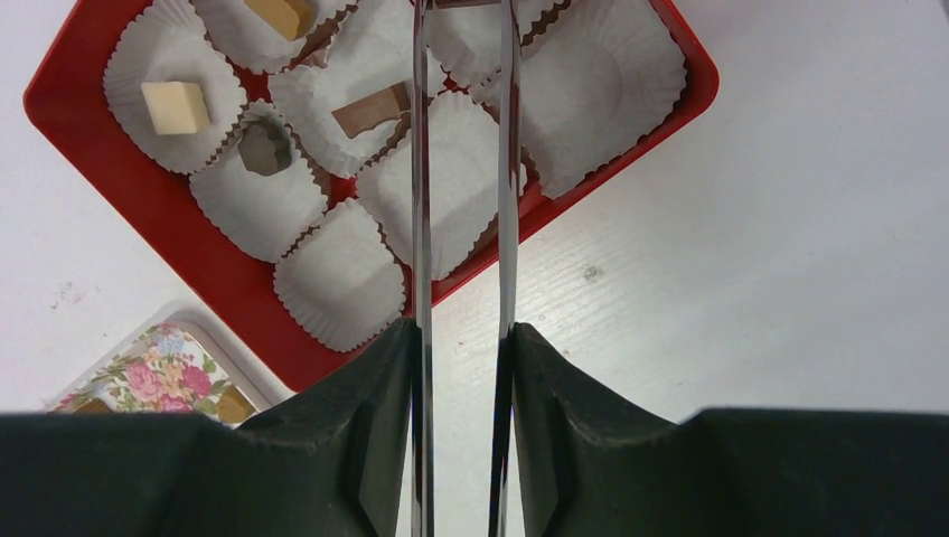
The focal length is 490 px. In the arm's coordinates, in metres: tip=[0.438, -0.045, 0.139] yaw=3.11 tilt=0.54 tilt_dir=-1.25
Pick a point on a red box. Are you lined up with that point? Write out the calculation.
Red box: pixel (147, 192)
Where the gripper would land: (511, 218)
Gap right in the image ~ -0.191 m
Gap up in the image ~ 0.015 m
Image right, in the arm's axes = (cos(yaw), sin(yaw)) = (cos(3.11), sin(3.11)) = (-1.000, 0.032)
Image up, in the arm's axes = (-sin(yaw), cos(yaw)) = (-0.032, -1.000)
Move = gap right * image right + gap up * image up = -0.191 * (-1.000, 0.032) + 0.015 * (-0.032, -1.000) = (0.191, -0.021) m
Goal = tip + move = (0.438, -0.045) + (0.191, -0.021) = (0.629, -0.066) m
Length of the move = sqrt(0.191**2 + (-0.021)**2) = 0.192 m
Lined up (within 0.02 m)? 0.192 >= 0.02, so no
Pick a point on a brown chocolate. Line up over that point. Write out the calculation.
Brown chocolate: pixel (381, 106)
Where the gripper would land: (511, 218)
Gap right in the image ~ -0.063 m
Gap up in the image ~ 0.058 m
Image right, in the arm's axes = (cos(yaw), sin(yaw)) = (cos(3.11), sin(3.11)) = (-1.000, 0.032)
Image up, in the arm's axes = (-sin(yaw), cos(yaw)) = (-0.032, -1.000)
Move = gap right * image right + gap up * image up = -0.063 * (-1.000, 0.032) + 0.058 * (-0.032, -1.000) = (0.061, -0.060) m
Goal = tip + move = (0.438, -0.045) + (0.061, -0.060) = (0.499, -0.105) m
Length of the move = sqrt(0.061**2 + (-0.060)**2) = 0.086 m
Lined up before moving (within 0.02 m)? 0.086 >= 0.02, so no
